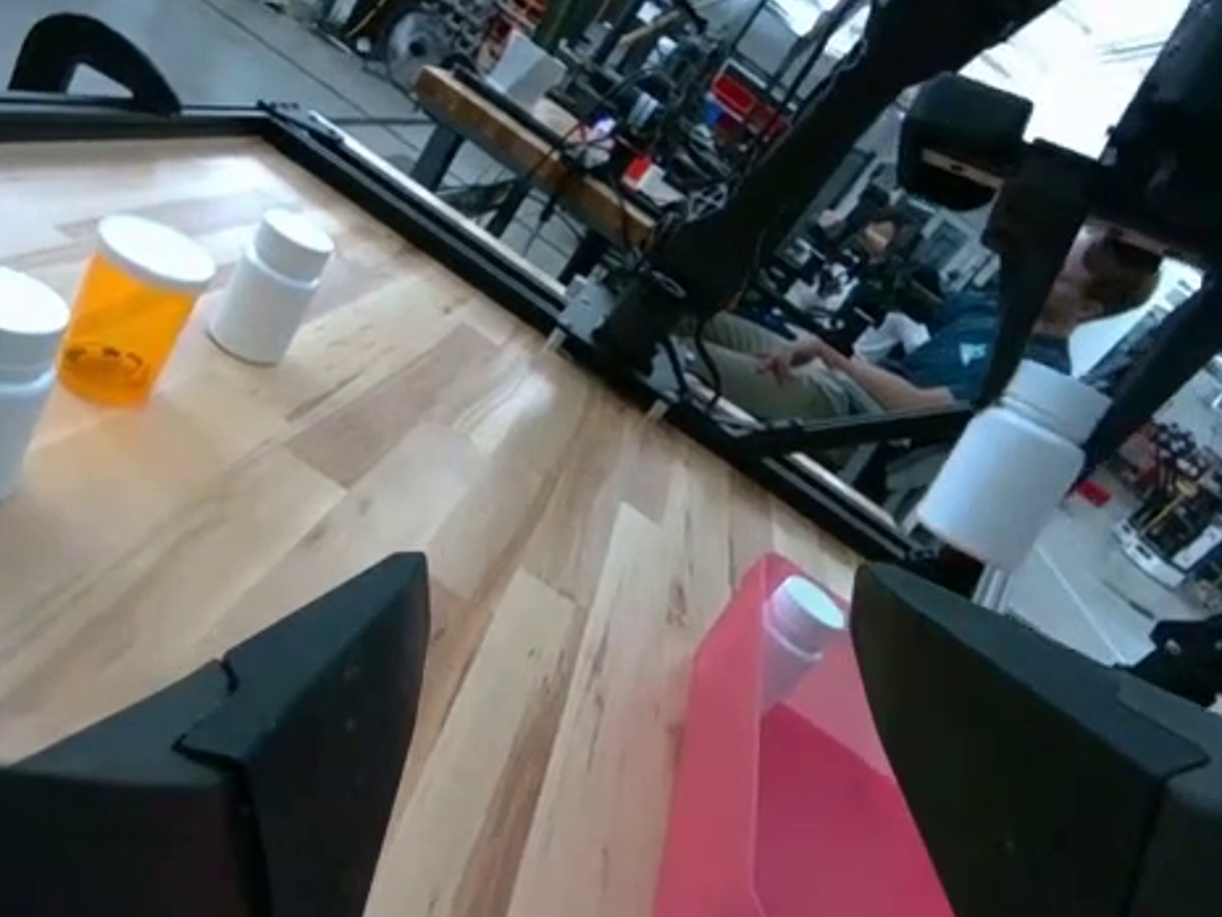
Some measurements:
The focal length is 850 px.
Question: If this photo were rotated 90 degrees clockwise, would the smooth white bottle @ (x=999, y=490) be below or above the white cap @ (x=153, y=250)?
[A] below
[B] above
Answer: A

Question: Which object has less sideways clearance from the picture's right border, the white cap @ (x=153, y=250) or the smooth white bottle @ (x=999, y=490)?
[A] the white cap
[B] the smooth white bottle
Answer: B

